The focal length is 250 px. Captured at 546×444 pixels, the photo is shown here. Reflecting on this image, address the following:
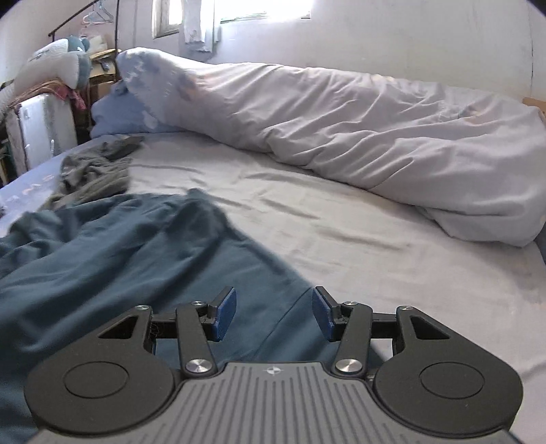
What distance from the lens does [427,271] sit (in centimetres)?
28.7

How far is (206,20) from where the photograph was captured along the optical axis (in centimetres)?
88.4

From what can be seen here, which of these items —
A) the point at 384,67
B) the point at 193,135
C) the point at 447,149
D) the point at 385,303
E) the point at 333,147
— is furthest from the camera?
the point at 384,67

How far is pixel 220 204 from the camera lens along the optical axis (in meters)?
0.39

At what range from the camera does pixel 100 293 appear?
210mm

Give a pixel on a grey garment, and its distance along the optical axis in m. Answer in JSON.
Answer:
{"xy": [92, 178], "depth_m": 0.428}

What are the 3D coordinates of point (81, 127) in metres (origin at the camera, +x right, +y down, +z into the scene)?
(-1.059, -0.576, 1.037)

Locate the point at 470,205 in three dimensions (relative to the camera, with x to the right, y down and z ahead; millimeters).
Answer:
(328, -42, 329)

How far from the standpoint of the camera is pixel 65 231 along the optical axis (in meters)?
0.30

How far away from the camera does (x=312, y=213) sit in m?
0.38

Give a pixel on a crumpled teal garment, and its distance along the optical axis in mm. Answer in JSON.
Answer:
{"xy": [113, 246], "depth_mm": 245}

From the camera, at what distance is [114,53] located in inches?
40.19

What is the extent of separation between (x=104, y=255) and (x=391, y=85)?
776 millimetres

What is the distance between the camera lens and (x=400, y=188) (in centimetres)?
40.7

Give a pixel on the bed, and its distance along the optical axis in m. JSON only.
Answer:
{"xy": [341, 219], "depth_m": 0.377}

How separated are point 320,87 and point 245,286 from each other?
61.6 centimetres

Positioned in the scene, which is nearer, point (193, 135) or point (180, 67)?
point (180, 67)

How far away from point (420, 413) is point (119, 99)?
3.971 feet

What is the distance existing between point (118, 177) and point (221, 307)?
1.429 feet

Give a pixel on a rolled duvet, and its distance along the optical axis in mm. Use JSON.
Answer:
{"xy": [358, 126], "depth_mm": 553}

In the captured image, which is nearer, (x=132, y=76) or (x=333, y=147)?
(x=333, y=147)
